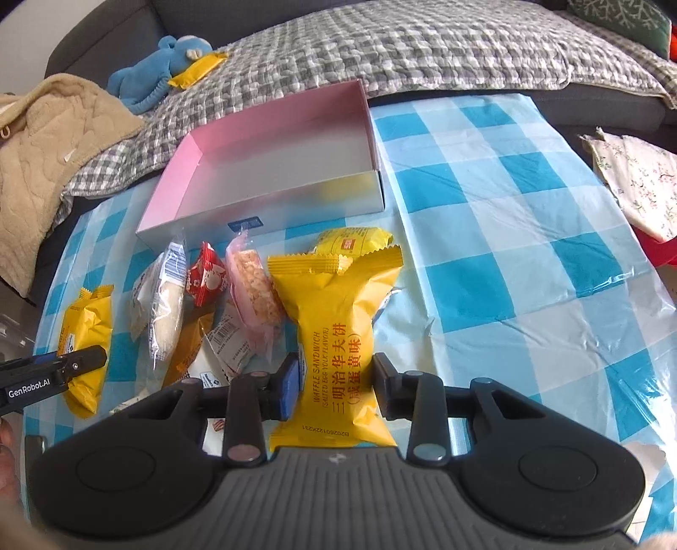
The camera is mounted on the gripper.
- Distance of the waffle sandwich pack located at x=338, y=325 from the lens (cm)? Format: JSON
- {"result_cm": 13.0}
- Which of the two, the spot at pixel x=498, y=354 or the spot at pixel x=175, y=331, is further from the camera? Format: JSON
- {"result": "spot at pixel x=175, y=331"}
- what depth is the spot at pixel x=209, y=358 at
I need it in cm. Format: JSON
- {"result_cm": 20.1}
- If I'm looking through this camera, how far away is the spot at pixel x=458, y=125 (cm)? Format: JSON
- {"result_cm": 33.2}
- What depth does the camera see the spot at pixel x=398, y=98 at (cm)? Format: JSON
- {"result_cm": 37.1}
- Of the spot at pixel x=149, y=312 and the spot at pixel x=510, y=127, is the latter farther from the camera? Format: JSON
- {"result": true}
